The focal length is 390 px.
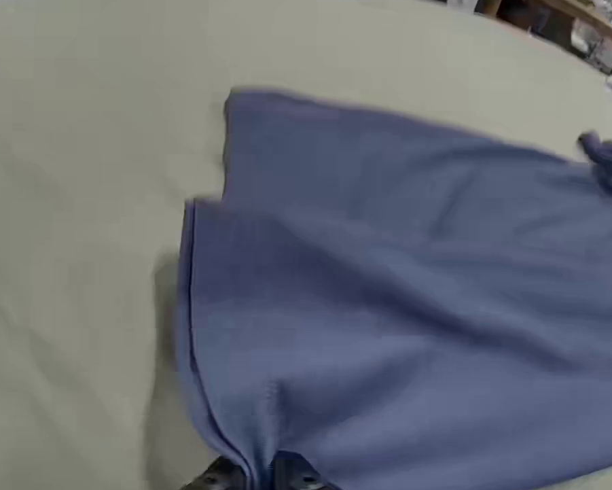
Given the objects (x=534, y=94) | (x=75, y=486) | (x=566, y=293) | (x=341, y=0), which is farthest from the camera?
(x=341, y=0)

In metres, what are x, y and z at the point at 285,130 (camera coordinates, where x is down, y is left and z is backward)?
(-0.086, 0.014, -0.283)

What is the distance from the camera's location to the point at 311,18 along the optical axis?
496mm

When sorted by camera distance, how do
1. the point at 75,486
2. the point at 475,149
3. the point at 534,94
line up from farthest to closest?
1. the point at 534,94
2. the point at 475,149
3. the point at 75,486

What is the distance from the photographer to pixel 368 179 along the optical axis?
10.07 inches

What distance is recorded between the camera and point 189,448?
139 mm

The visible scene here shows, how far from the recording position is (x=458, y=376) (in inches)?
7.33

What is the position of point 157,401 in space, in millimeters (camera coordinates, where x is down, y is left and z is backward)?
(67, 63, -148)

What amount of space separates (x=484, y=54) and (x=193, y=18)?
0.473 m

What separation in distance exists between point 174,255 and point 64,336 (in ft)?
0.234

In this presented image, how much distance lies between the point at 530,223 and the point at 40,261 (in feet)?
1.083

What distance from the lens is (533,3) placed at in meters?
1.766

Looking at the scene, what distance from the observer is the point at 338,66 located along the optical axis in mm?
389

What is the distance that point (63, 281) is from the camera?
0.565ft

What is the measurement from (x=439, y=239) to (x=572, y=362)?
12.1cm

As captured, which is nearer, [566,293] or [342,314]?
[342,314]

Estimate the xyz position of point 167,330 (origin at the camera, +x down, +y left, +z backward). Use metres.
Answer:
(0.040, 0.065, -0.170)

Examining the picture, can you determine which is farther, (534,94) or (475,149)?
(534,94)

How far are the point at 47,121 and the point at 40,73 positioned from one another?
10.5cm

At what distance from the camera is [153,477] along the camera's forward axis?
0.128m

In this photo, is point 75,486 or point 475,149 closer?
point 75,486

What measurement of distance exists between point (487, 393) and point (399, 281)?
0.077 meters

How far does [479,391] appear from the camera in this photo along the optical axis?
0.182 meters
